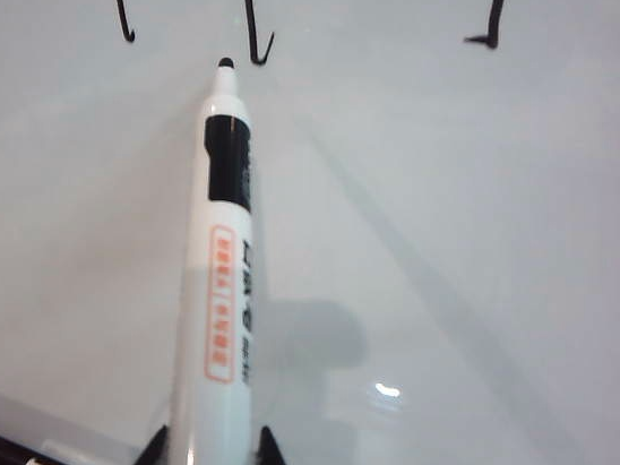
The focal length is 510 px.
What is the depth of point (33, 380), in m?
0.370
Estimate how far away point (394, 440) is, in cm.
25.6
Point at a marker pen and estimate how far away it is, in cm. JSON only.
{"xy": [208, 444], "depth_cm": 8.7}
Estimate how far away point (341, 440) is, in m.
0.270
